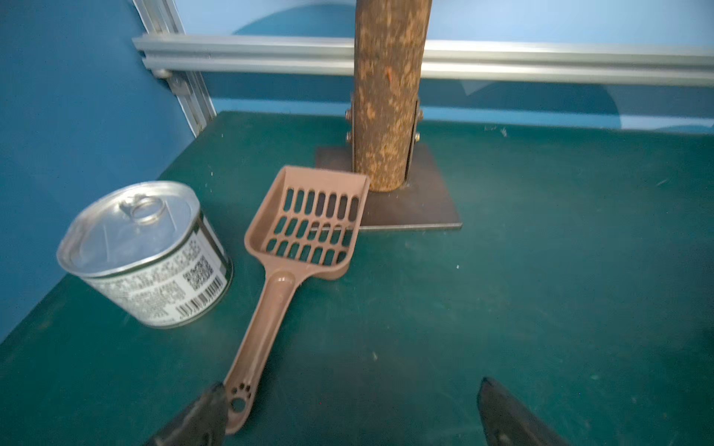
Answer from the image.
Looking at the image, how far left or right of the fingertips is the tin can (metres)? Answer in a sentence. The left/right displacement of the tin can relative to the tool tip is 0.12 meters to the left.
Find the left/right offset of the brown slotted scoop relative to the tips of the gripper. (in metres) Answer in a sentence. To line the gripper up with the brown slotted scoop, it needs to move 0.04 meters to the left.
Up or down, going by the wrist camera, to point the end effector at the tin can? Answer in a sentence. For the fingers to point right at the tin can, the wrist-cam view says move up.
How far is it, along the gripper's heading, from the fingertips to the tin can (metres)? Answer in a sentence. Only counting the approach direction, the tin can is forward of the fingertip plane by 0.06 meters.
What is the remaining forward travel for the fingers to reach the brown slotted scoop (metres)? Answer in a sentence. To be level with the brown slotted scoop, the gripper must still advance 0.14 meters.
